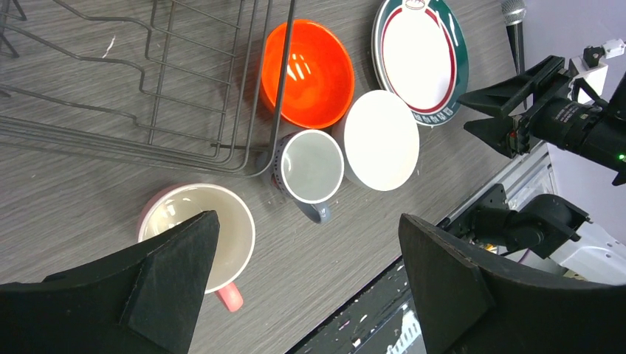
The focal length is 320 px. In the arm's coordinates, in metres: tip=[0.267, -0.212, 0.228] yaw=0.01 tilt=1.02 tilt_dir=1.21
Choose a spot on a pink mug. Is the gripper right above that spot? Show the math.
Pink mug: pixel (183, 208)
Where the gripper would land: (232, 207)
Offset right in the image ≈ -0.029 m
Offset up in the image ≈ -0.003 m
Image right, in the arm's axes = (cos(yaw), sin(yaw)) = (cos(0.01), sin(0.01)) = (1.000, 0.010)
Image up, in the arm's axes = (-sin(yaw), cos(yaw)) = (-0.010, 1.000)
Move = offset right · image right + offset up · image up = -0.029 · (1.000, 0.010) + (-0.003) · (-0.010, 1.000) = (-0.029, -0.003) m
New position = tip + move = (0.267, -0.212) + (-0.029, -0.003) = (0.238, -0.215) m
Length of the move = √((-0.029)² + (-0.003)²) = 0.029 m
Lined up (within 0.02 m)? 0.029 ≥ 0.02, so no
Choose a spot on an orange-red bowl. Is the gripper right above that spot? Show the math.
Orange-red bowl: pixel (320, 71)
Where the gripper would land: (232, 207)
Offset right in the image ≈ 0.116 m
Offset up in the image ≈ 0.149 m
Image right, in the arm's axes = (cos(yaw), sin(yaw)) = (cos(0.01), sin(0.01)) = (1.000, 0.010)
Image up, in the arm's axes = (-sin(yaw), cos(yaw)) = (-0.010, 1.000)
Move = offset right · image right + offset up · image up = 0.116 · (1.000, 0.010) + 0.149 · (-0.010, 1.000) = (0.115, 0.150) m
New position = tip + move = (0.267, -0.212) + (0.115, 0.150) = (0.382, -0.062) m
Length of the move = √(0.115² + 0.150²) = 0.189 m
Lined up (within 0.02 m)? 0.189 ≥ 0.02, so no
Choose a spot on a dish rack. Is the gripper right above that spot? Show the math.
Dish rack: pixel (129, 88)
Where the gripper would land: (232, 207)
Offset right in the image ≈ -0.072 m
Offset up in the image ≈ 0.107 m
Image right, in the arm's axes = (cos(yaw), sin(yaw)) = (cos(0.01), sin(0.01)) = (1.000, 0.010)
Image up, in the arm's axes = (-sin(yaw), cos(yaw)) = (-0.010, 1.000)
Move = offset right · image right + offset up · image up = -0.072 · (1.000, 0.010) + 0.107 · (-0.010, 1.000) = (-0.073, 0.106) m
New position = tip + move = (0.267, -0.212) + (-0.073, 0.106) = (0.194, -0.106) m
Length of the move = √((-0.073)² + 0.106²) = 0.129 m
Lined up (within 0.02 m)? 0.129 ≥ 0.02, so no
